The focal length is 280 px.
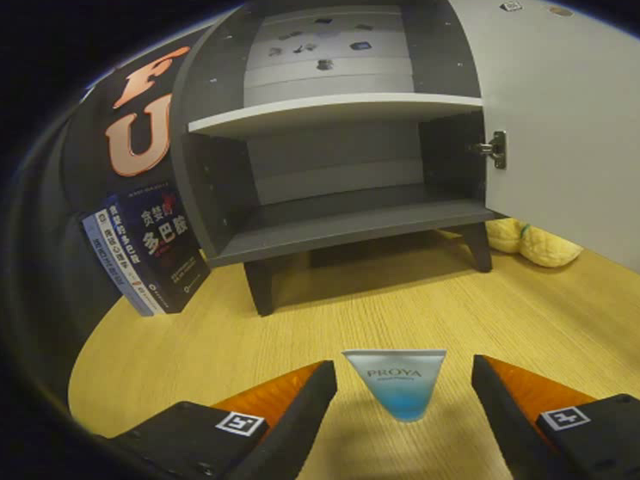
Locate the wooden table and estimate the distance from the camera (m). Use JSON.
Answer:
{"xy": [446, 321], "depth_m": 0.290}

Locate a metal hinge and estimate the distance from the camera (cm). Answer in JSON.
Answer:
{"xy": [495, 149], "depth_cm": 28.1}

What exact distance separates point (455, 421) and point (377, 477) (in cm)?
8.6

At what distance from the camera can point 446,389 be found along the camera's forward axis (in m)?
0.198

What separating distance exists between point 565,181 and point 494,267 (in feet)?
0.759

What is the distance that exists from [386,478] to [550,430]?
0.532 feet

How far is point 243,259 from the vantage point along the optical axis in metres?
0.330

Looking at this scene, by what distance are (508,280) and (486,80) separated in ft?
1.075

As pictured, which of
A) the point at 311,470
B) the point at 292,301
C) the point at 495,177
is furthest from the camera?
the point at 292,301

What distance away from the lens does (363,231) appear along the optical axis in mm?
325

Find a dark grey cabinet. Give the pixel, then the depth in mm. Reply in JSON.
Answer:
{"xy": [326, 164], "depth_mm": 583}

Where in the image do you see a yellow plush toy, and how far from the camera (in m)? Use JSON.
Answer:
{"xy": [538, 243], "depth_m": 0.331}

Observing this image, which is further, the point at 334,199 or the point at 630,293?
the point at 334,199

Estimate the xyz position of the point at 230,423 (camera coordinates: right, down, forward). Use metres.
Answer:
(-0.036, 0.067, 0.072)

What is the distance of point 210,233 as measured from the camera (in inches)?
12.92

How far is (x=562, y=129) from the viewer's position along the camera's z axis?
171 millimetres

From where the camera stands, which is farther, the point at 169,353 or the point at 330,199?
the point at 330,199

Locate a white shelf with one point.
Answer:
(335, 111)

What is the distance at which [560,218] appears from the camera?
0.201 meters

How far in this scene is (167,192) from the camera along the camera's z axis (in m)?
0.492

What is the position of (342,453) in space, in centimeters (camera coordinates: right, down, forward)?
(0.2, 18.9, 16.1)

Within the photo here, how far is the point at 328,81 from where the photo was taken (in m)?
0.504
